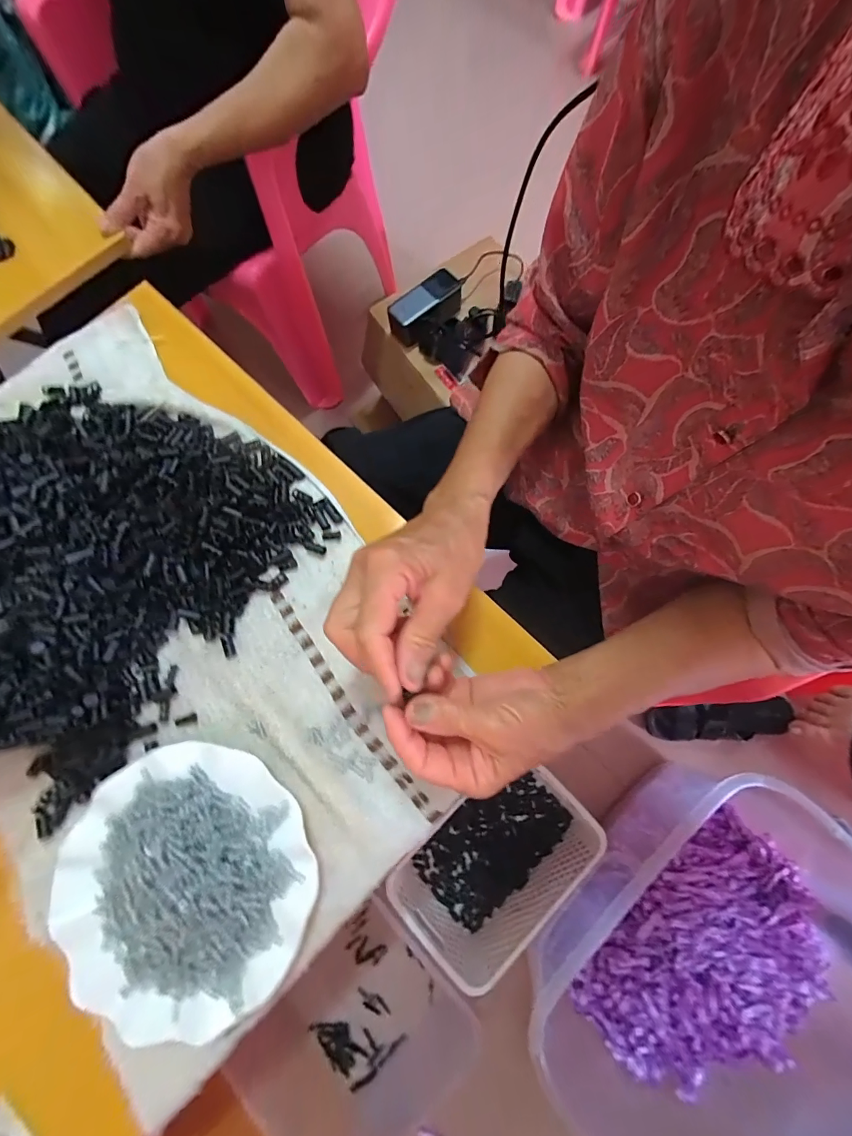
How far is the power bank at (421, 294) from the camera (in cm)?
73.4
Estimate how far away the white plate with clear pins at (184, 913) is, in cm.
30.3
